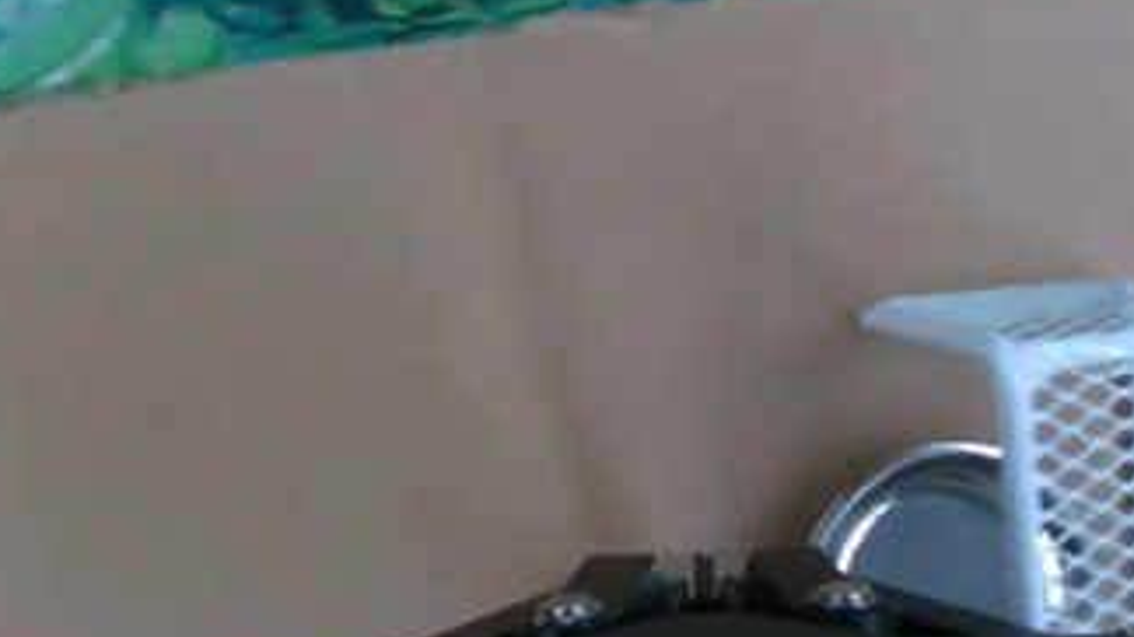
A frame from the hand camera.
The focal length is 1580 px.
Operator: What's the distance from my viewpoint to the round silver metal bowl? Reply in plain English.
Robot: I'd say 0.28m.
